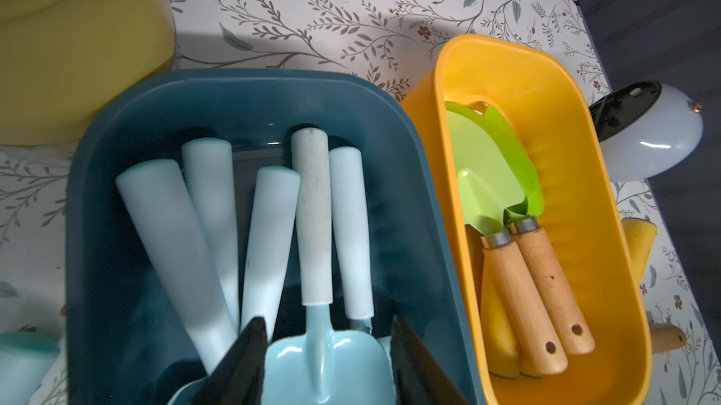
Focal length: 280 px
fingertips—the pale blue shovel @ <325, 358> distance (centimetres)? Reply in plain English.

About 5.7 centimeters from the pale blue shovel @ <325, 358>.

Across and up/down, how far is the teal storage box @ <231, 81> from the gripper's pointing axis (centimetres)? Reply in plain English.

The alignment correction needed for the teal storage box @ <231, 81> in the tool frame is 4.4 centimeters to the left and 6.6 centimeters up.

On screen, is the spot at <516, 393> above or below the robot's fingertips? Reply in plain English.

In the picture, the spot at <516, 393> is below the robot's fingertips.

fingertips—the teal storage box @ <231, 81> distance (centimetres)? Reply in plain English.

About 10.7 centimeters from the teal storage box @ <231, 81>.

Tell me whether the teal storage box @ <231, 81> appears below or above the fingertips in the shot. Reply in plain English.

The teal storage box @ <231, 81> appears above the fingertips in the shot.

